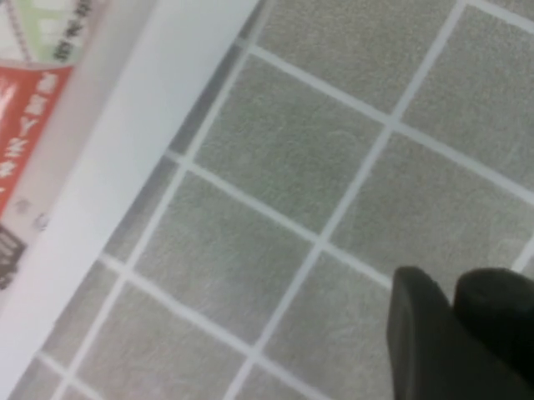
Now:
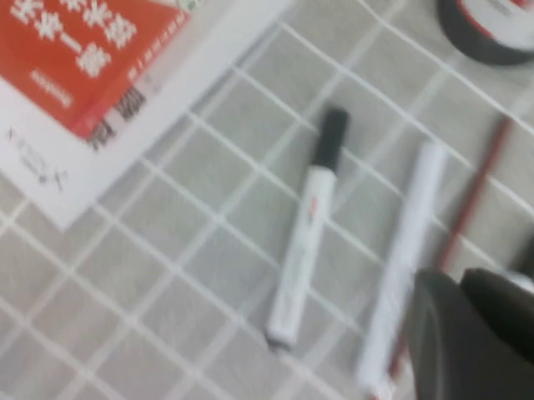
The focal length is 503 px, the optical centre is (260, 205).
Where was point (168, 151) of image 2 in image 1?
[88, 334]
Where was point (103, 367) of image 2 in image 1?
out of view
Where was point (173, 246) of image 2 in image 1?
out of view
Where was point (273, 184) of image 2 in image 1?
[285, 381]
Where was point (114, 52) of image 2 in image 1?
out of view
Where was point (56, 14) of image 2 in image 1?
out of view
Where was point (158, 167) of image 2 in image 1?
[75, 365]
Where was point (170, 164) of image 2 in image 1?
[95, 358]
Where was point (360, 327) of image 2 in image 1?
out of view
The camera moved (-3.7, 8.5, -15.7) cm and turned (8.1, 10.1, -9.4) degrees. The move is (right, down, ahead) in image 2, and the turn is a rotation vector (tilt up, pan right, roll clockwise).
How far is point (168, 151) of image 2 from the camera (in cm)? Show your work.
In image 1: (88, 334)
Lens distortion: small
With the camera's turn undone = (88, 334) rotated by (-8.1, -10.1, 9.4) degrees = (-58, 386)
Parallax in y = 386 - 151 = 235 px
Pixels from centre = 386 - 205 = 181 px
Depth = (focal length × move down - pixels from centre × move ahead) / parallax = (503 × 8.5 - 181 × (-15.7)) / 235 = (4275.5 - (-2841.7)) / 235 = 7117.2 / 235 = 30.3 cm
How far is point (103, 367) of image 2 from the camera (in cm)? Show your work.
In image 1: out of view, so can't triangulate
Estimated depth ≈ 29.2 cm
